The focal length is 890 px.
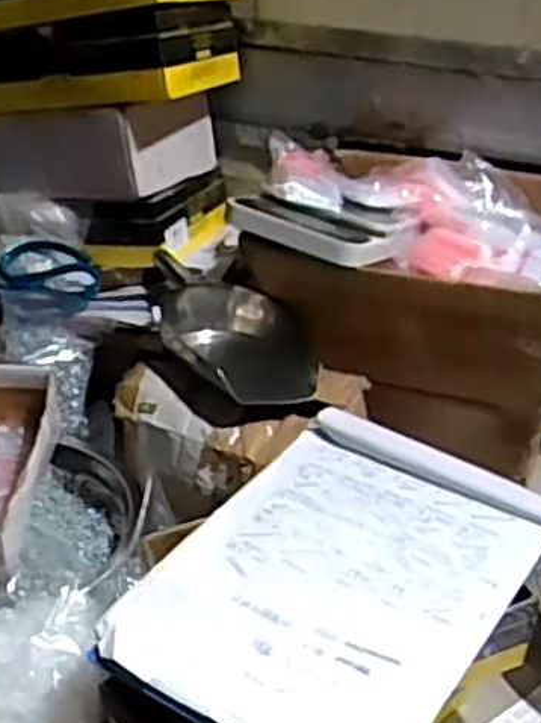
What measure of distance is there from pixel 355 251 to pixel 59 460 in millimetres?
346

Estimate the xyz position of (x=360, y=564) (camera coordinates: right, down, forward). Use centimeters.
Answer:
(6.4, 14.5, 62.0)

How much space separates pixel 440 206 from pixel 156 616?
541 millimetres

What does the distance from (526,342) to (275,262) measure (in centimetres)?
24.2

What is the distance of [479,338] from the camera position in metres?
0.83

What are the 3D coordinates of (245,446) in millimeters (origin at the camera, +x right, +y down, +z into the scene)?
(-21, 76, 762)

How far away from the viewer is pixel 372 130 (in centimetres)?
105.2

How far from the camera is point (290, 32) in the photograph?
3.408ft

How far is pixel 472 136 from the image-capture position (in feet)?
3.31

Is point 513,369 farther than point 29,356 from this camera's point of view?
No

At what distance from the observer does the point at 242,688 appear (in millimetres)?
530

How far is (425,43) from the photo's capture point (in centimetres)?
99.1

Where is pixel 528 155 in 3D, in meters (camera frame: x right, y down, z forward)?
(0.272, -0.209, 1.009)

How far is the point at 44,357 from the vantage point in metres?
0.91

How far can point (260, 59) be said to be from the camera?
1059 millimetres

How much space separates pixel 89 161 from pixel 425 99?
0.36m

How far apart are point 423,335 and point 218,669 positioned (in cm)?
41.4

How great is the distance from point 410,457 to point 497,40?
1.526 feet

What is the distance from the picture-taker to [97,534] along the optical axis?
0.81 metres
